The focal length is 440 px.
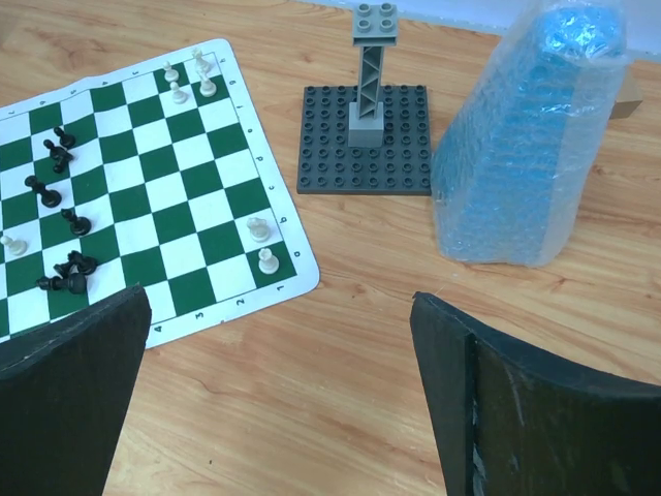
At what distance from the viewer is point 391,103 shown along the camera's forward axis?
458 millimetres

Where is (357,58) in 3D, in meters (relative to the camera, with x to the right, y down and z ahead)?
(0.030, -0.212, 0.497)

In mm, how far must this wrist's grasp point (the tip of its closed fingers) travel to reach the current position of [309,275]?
243

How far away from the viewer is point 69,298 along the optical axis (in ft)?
1.258

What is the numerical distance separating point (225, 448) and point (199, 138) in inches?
11.78

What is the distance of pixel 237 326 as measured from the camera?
1.225 feet

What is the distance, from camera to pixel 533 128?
27.0 centimetres

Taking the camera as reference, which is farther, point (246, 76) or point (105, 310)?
point (246, 76)

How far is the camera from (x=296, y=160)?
44.1cm

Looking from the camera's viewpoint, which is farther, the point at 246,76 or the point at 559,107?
the point at 246,76

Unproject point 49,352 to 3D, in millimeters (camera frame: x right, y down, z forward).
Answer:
(-59, 22, 87)

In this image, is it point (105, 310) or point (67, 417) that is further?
point (105, 310)

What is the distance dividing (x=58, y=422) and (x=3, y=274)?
396 mm

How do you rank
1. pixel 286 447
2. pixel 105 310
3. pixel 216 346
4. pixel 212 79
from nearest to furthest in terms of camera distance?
pixel 105 310
pixel 286 447
pixel 216 346
pixel 212 79

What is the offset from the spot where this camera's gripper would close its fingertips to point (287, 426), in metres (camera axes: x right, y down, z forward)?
(-0.016, 0.121, 0.193)

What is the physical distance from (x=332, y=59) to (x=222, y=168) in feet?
0.595

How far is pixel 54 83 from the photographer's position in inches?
19.42

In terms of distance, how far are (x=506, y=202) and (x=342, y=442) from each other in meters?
0.214

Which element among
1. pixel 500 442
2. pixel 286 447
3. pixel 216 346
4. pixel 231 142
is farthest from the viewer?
pixel 231 142

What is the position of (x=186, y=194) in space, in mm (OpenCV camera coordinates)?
(-142, -52, 426)

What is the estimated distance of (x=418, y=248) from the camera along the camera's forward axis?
0.401m

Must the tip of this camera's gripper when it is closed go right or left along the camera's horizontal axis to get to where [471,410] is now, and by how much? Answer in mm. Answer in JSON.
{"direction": "right", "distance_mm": 49}

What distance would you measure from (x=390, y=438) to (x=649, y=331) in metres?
0.225

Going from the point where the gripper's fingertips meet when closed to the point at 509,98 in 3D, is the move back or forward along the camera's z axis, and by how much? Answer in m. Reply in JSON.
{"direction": "forward", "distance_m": 0.117}

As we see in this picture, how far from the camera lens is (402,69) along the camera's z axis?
0.488 meters

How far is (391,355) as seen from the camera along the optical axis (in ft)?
1.191

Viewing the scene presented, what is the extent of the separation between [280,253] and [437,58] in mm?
284
